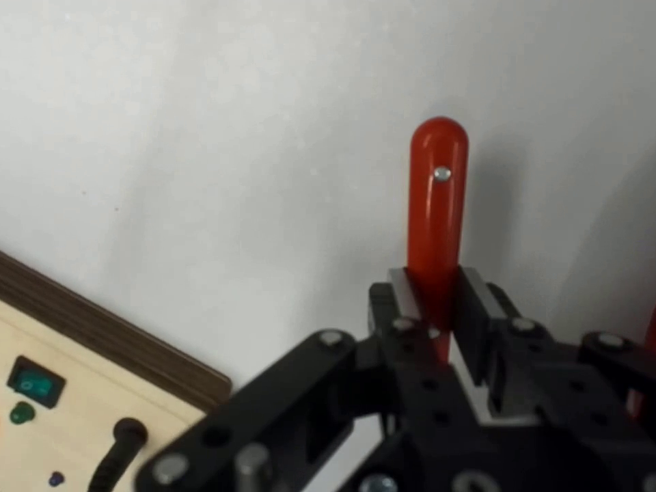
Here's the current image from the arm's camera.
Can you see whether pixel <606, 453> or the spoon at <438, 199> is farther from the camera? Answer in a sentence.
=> The spoon at <438, 199> lies farther out.
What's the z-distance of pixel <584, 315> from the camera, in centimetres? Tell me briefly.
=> 20 cm from the camera.
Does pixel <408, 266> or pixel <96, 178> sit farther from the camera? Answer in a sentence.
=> The farther one is pixel <96, 178>.
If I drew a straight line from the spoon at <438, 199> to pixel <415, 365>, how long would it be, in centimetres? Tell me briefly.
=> Estimated: 6 cm.
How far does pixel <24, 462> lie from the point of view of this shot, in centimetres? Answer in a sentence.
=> It's about 22 cm away.
